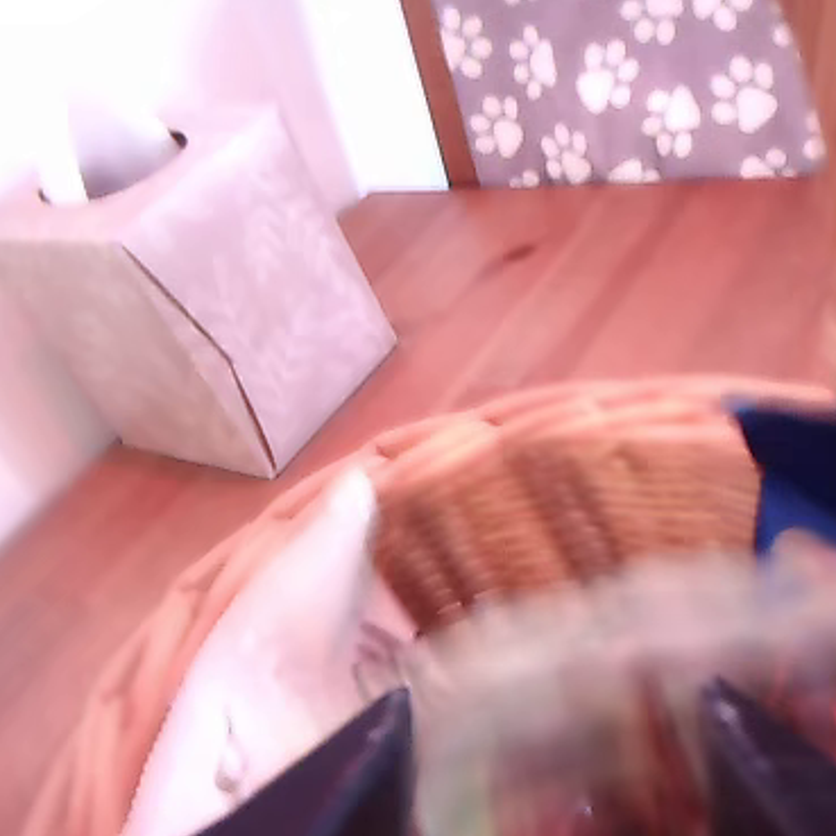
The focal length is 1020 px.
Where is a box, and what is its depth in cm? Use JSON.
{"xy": [202, 300], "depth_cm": 39.5}
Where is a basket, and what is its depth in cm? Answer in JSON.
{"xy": [544, 485], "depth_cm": 21.8}
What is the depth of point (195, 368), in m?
0.403
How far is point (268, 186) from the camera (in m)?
0.411
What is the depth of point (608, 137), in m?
0.521
